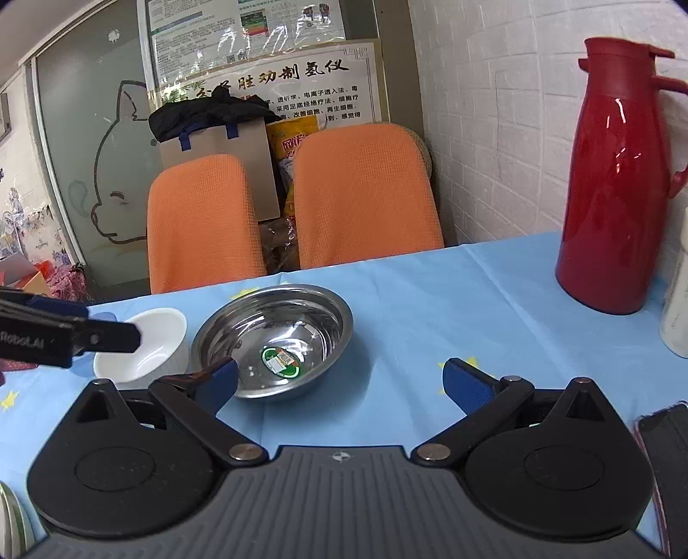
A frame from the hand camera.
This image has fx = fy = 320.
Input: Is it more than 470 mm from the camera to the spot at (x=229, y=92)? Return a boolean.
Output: True
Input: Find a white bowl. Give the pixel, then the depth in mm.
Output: (x=150, y=344), 309 mm
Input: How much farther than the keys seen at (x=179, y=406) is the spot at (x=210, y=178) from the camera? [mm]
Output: I don't see any keys in this image.
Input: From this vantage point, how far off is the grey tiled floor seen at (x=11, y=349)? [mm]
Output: I can't answer that: there isn't a grey tiled floor in the photo.
